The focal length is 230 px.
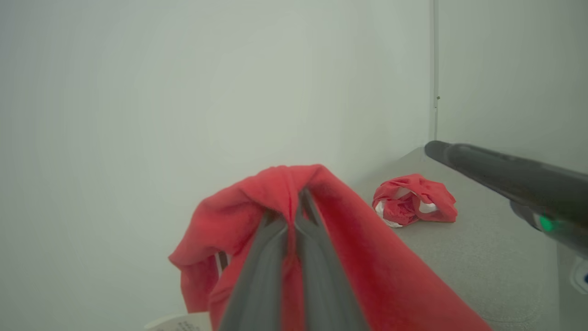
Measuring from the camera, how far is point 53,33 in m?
0.357

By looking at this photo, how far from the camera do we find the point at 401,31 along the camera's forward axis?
115.3cm

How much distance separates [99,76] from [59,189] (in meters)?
0.229

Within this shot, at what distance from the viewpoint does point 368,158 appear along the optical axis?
115.5cm

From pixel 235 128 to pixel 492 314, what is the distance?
2.173ft

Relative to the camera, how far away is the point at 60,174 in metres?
0.398

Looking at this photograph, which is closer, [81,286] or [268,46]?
[81,286]

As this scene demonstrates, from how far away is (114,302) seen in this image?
488 millimetres

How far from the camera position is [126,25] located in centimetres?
42.5

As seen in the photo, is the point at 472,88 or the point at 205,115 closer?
the point at 205,115

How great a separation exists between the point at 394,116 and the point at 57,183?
138.2 centimetres

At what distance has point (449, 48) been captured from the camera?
3.724 ft

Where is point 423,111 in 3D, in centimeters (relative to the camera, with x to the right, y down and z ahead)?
(81.7, -40.7, 141.9)

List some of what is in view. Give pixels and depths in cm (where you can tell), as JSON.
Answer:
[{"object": "seat", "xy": [482, 257], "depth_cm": 41.7}, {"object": "clothing", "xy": [376, 271]}]

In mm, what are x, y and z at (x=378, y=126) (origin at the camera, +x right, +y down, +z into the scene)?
(428, -252, 1163)

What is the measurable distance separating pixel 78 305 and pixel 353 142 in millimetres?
1026

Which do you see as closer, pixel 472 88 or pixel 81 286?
pixel 81 286

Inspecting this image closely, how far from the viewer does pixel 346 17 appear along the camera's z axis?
84.1 cm
